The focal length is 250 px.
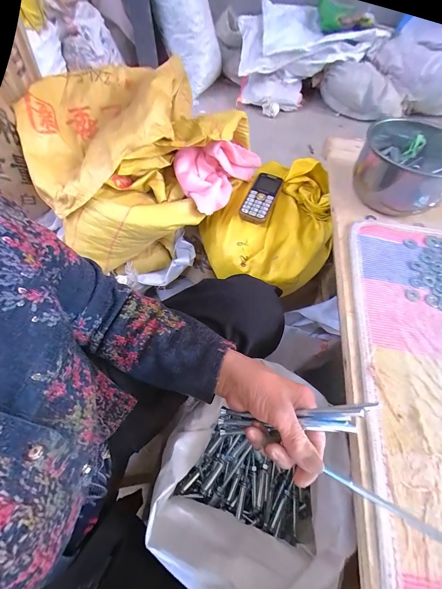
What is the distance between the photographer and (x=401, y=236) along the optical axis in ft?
1.37

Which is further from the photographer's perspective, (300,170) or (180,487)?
(300,170)

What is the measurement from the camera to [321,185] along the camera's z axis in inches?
20.67

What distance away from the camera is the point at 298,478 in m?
0.23

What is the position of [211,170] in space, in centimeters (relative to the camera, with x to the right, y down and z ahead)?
(-2.0, -25.6, 52.1)

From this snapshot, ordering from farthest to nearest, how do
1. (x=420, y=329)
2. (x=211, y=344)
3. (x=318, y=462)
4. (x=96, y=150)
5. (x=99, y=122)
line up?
(x=99, y=122) > (x=96, y=150) > (x=420, y=329) > (x=211, y=344) > (x=318, y=462)

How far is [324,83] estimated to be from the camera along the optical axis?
62.14 inches

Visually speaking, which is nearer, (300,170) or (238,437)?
(238,437)

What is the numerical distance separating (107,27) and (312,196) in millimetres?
1632

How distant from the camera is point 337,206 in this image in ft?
1.58

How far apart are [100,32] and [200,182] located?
1.54 metres

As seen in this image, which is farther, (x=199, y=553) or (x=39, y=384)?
(x=199, y=553)

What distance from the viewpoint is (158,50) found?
1.31 meters

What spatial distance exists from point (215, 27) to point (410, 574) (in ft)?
6.38

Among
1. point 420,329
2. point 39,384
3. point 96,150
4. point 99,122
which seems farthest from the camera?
point 99,122

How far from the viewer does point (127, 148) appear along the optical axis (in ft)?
1.35

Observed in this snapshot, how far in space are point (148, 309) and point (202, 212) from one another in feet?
0.80

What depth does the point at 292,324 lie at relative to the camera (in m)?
0.60

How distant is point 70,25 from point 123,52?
0.869 ft

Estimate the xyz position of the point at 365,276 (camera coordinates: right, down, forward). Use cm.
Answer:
(21.2, -2.6, 37.0)

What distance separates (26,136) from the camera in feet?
1.46

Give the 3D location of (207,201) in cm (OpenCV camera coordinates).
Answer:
(-2.6, -17.8, 48.3)

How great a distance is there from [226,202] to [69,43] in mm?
1617
